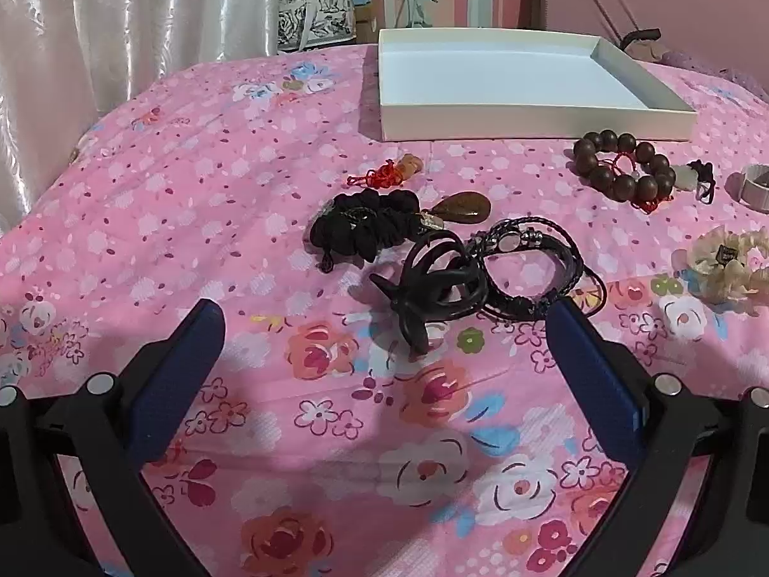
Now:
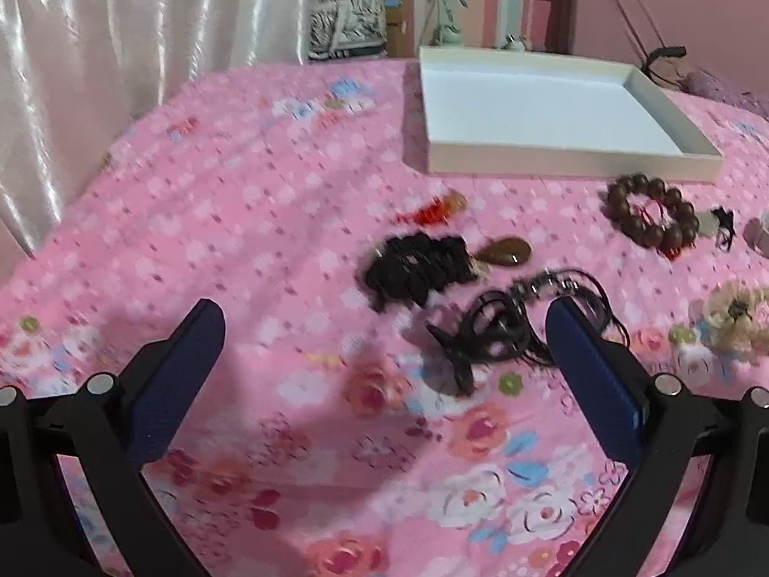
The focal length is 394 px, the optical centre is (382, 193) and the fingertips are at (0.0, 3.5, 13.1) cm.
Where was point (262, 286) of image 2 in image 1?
[210, 253]
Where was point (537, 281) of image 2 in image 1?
[497, 232]
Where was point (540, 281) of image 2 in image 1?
[500, 233]
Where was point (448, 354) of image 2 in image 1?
[395, 307]
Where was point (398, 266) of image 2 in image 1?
[343, 221]
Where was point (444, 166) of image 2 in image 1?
[400, 132]
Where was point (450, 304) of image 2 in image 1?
[402, 260]
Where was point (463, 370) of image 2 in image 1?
[411, 322]
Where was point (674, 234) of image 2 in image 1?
[648, 184]
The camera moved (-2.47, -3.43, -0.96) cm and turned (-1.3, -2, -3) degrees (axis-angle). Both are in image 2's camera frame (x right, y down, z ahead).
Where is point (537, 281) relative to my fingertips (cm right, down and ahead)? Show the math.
Same point in image 1: (497, 232)
Lens distortion: too large to triangulate
Depth ~ 23.3 cm
Right of the camera ~ 9.9 cm
Down from the camera ~ 5.6 cm
From the fingertips = (right, down, depth) - fingertips = (9.9, 5.6, 23.3) - (0.0, 3.5, 13.1) = (9.9, 2.1, 10.2) cm
Between the fingers? no
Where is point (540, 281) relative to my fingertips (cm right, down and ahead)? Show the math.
Same point in image 1: (500, 233)
Lens distortion: too large to triangulate
Depth ~ 23.3 cm
Right of the camera ~ 10.1 cm
Down from the camera ~ 5.6 cm
From the fingertips = (right, down, depth) - fingertips = (10.1, 5.6, 23.3) - (0.0, 3.5, 13.1) = (10.1, 2.1, 10.2) cm
Between the fingers? no
